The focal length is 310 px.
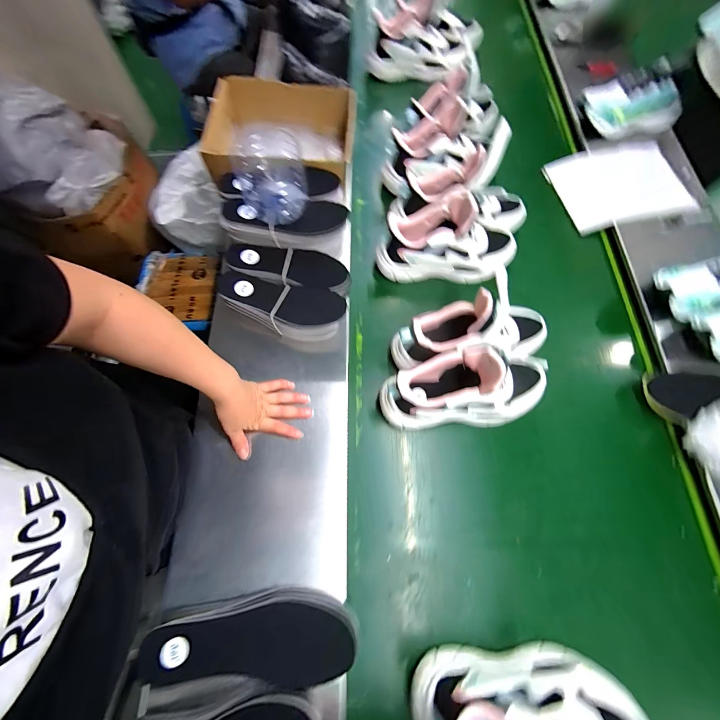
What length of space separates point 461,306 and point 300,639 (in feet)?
1.60

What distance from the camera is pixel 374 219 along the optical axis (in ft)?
2.32

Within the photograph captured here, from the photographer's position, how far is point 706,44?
72.7cm

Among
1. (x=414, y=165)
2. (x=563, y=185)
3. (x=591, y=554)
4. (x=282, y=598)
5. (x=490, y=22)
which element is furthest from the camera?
(x=490, y=22)

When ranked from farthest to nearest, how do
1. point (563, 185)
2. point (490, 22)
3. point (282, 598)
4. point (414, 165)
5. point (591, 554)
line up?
point (490, 22)
point (563, 185)
point (414, 165)
point (591, 554)
point (282, 598)

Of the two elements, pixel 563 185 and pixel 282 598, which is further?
pixel 563 185

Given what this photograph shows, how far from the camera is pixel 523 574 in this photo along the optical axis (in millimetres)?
455

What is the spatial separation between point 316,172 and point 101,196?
86.1 centimetres

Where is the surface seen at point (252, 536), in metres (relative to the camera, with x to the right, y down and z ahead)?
(-0.151, 0.246, 0.435)

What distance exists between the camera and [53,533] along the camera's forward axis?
161 mm

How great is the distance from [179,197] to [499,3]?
1.40m

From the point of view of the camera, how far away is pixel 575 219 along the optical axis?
681mm

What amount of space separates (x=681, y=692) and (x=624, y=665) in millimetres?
69

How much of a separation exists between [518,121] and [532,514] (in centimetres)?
128.7

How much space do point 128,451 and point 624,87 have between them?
1.14 m

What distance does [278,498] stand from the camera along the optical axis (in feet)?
1.52

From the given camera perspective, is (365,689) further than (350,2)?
No

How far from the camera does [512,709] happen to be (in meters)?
0.34

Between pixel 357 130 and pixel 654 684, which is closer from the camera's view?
pixel 654 684

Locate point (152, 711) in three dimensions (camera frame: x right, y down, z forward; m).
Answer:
(-0.244, 0.413, 0.366)

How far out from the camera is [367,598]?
1.429 ft

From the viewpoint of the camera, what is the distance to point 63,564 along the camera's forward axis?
0.17 metres

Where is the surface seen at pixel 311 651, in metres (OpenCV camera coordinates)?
(-0.058, 0.343, 0.367)
